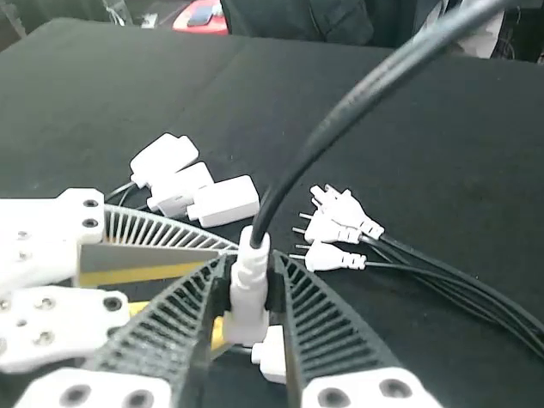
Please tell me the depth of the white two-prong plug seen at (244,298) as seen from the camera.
approx. 12.1cm
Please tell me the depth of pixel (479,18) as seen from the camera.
approx. 6.4cm
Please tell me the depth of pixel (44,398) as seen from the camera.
approx. 6.8cm
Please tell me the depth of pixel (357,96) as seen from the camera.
approx. 7.8cm
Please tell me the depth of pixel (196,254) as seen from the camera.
approx. 16.7cm
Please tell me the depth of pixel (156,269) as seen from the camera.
approx. 16.3cm
